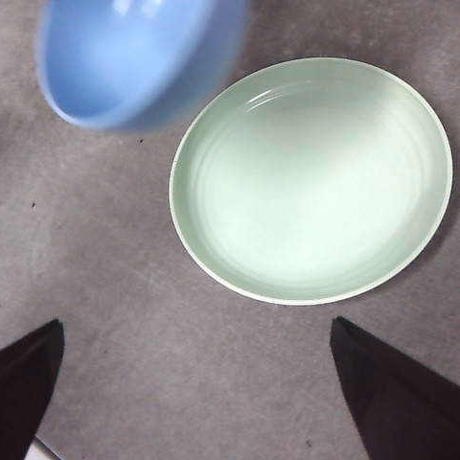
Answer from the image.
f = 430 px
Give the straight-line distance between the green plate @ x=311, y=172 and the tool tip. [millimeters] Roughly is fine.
Something like 241 mm.
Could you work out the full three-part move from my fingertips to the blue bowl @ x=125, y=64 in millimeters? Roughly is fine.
It's 53 mm to the left, 69 mm up and 231 mm forward.
